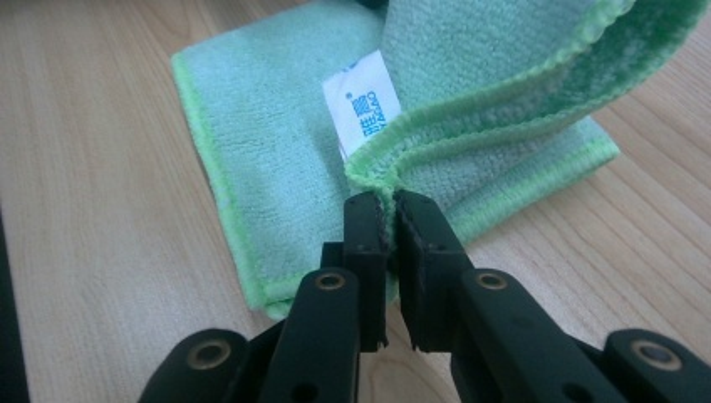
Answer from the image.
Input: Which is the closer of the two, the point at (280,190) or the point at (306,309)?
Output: point at (306,309)
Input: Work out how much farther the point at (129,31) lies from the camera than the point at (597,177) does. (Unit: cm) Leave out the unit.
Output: 6.1
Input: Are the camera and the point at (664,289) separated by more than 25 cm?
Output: Nope
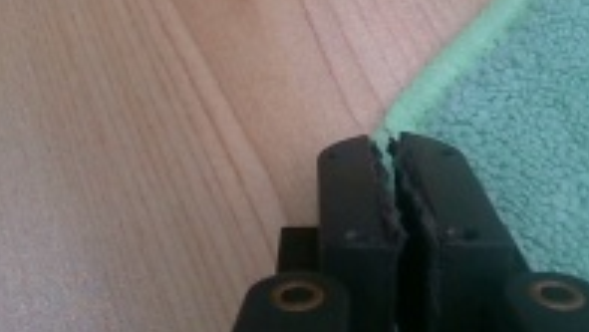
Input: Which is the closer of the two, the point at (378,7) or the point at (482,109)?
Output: point at (482,109)
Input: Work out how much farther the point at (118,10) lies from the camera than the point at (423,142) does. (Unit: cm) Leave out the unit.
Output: 4.0
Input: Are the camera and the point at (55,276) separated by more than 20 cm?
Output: Nope
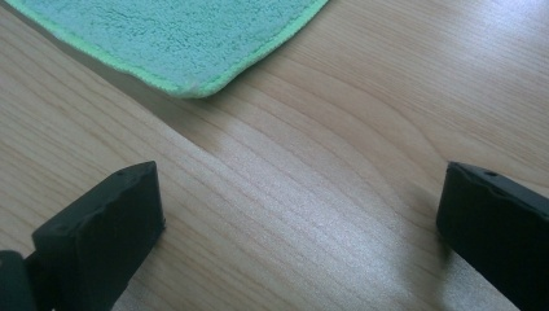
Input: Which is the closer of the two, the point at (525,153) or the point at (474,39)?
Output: point at (525,153)
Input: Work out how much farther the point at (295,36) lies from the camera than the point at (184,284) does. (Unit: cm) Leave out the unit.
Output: 4.9
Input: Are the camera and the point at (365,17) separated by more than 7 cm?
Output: Yep
